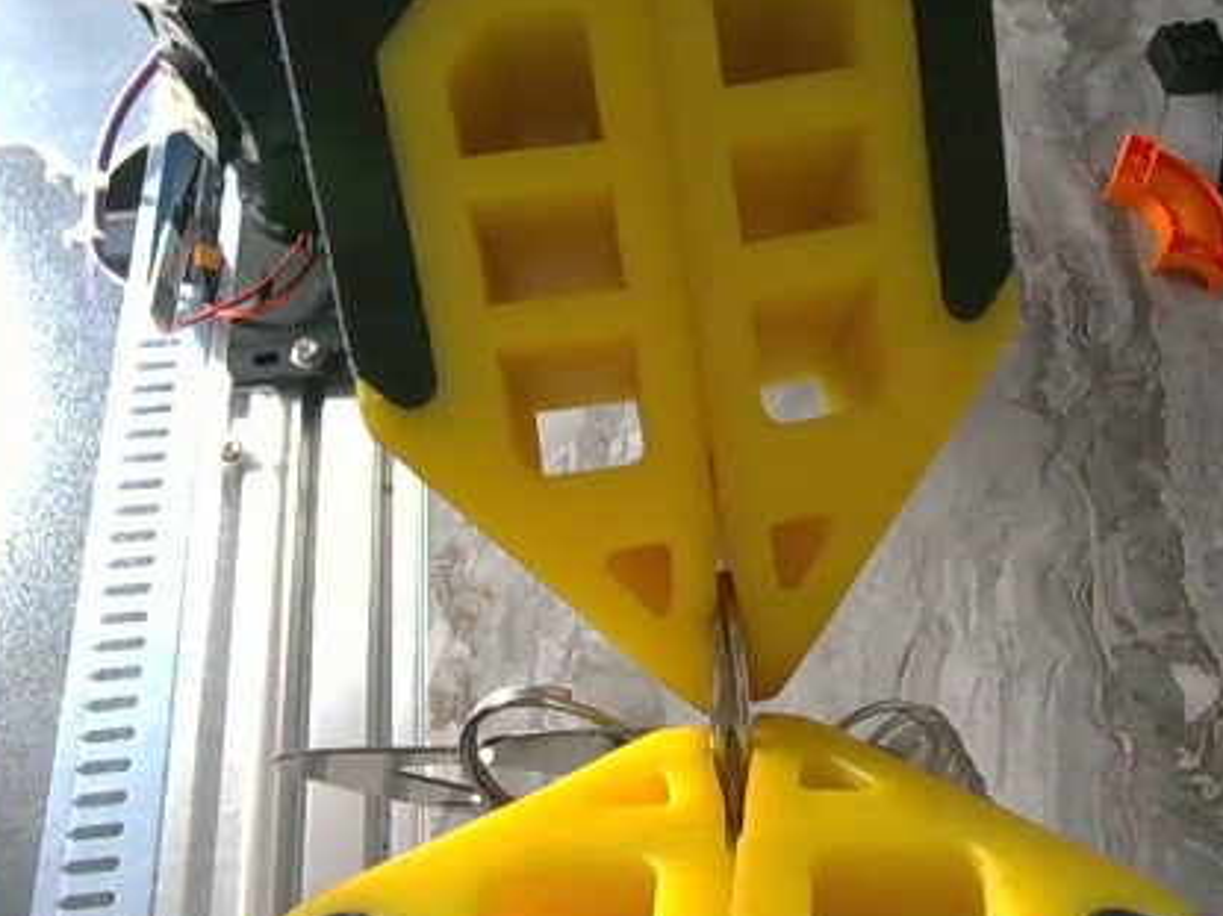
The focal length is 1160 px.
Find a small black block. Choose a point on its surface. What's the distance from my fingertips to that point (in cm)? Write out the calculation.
Where the fingertips would meet: at (730, 784), depth ~ 9.3 cm
Small black block: at (1189, 54), depth ~ 58.8 cm
Ahead = object depth - fingertip depth = 58.8 - 9.3 = 49.5 cm
Right of the fingertips ~ 24.1 cm
Down from the fingertips ~ -18.7 cm
Straight-line distance = sqrt(ahead**2 + right**2 + down**2) = sqrt(49.5**2 + 24.1**2 + (-18.7)**2) = 58.1 cm
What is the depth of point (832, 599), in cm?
9.4
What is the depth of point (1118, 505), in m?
0.478
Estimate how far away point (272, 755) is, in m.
0.414
